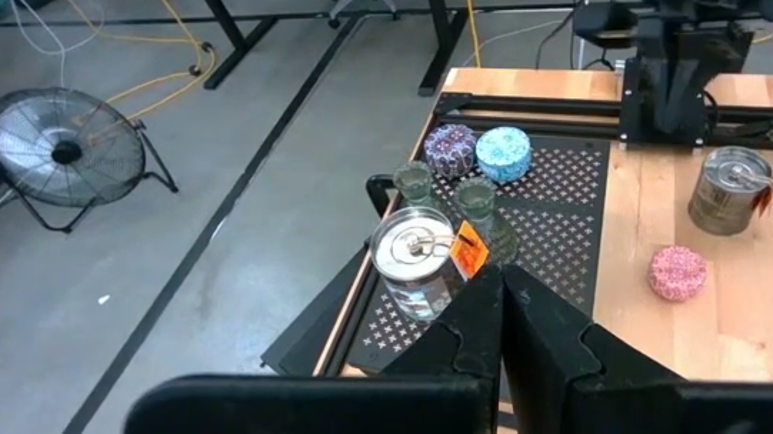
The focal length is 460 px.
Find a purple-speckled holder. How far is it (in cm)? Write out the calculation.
Position in the image: (452, 137)
Endpoints: (450, 124), (450, 177)
Size in the image = 177 - 124 = 53 px
Physical size: about 6.6 cm
Distance = focal length * physical size / size in the image = 460 * 6.6 / 53 = 57.3 cm
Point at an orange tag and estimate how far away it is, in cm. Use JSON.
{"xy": [467, 250], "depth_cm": 41.0}
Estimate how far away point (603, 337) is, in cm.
7.0
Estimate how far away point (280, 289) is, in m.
1.68
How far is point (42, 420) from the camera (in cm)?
150.9
